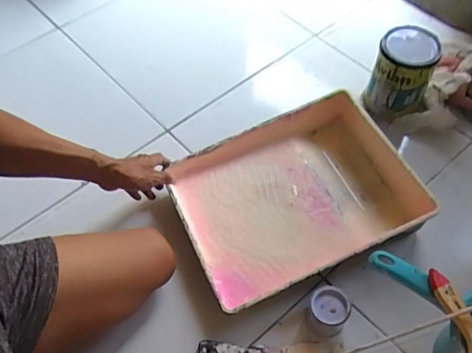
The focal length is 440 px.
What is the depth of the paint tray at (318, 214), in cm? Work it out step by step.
Opposite edges: (190, 242), (395, 148)
True size ≈ 37.4 cm
Size in pixels = √((395 − 190)² + (242 − 148)²) = 226 px
Distance from the camera = focal length × true size ÷ size in pixels = 440 × 37.4 ÷ 226 = 72.8 cm
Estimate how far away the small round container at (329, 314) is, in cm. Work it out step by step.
Opposite edges: (329, 285), (329, 337)
True size ≈ 7.4 cm
Size in pixels = 337 − 285 = 52 px
Distance from the camera = focal length × true size ÷ size in pixels = 440 × 7.4 ÷ 52 = 62.6 cm
